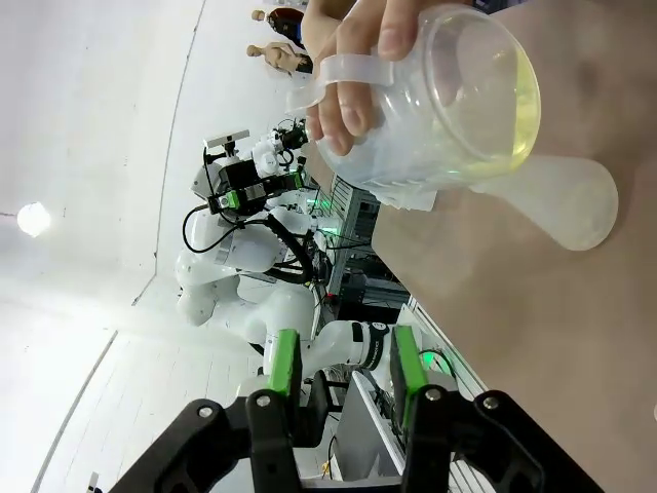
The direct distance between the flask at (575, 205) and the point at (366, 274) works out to 2.07 metres.
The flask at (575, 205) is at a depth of 0.30 metres.
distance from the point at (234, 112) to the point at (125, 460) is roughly 3.79 metres
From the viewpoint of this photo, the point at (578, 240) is 0.34 metres away.
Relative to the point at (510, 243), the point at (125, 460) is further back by 1.65 metres.
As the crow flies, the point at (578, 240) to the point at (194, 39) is 4.62 metres.
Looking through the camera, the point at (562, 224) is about 0.32 metres away.
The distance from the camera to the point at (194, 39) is 3.73 metres.
